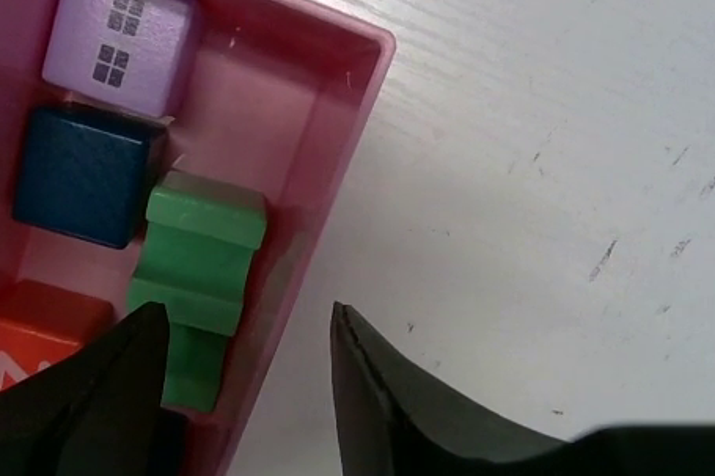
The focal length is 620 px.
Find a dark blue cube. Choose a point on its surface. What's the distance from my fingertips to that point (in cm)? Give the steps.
Where the fingertips would meet: at (247, 320), depth ≈ 14.9 cm
Dark blue cube: at (90, 159), depth ≈ 15.0 cm
Ahead = object depth − fingertip depth = 15.0 − 14.9 = 0.1 cm
Right of the fingertips ≈ -3.8 cm
Down from the fingertips ≈ -3.9 cm
Total distance = √(ahead² + right² + down²) = √(0.1² + (-3.8)² + (-3.9)²) = 5.4 cm
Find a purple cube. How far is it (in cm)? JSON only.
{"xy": [124, 36], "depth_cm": 14.1}
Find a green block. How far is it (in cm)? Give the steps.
Position in the image: (195, 363)
Edge pixels: (188, 407), (199, 329)
Size in pixels = √((199 − 188)² + (407 − 329)²) = 79 px
Real size ≈ 2.2 cm
Depth = focal length × real size / size in pixels = 620 × 2.2 / 79 = 17.3 cm
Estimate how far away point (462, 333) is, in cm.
20.2
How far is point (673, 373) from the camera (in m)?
0.21
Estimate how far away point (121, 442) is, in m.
0.11
